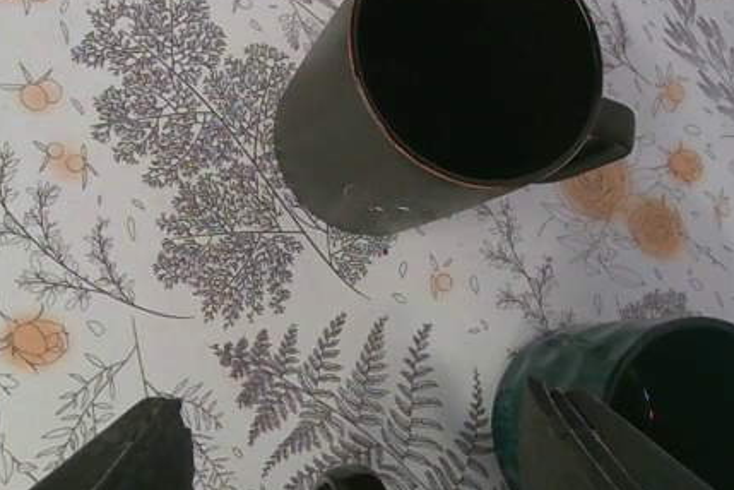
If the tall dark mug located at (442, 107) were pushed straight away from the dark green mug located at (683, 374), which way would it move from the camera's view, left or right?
left
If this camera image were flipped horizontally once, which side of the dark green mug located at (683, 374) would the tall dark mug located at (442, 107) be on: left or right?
right
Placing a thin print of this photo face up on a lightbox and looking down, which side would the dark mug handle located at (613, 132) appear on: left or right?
right
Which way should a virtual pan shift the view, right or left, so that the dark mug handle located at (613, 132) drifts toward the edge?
left
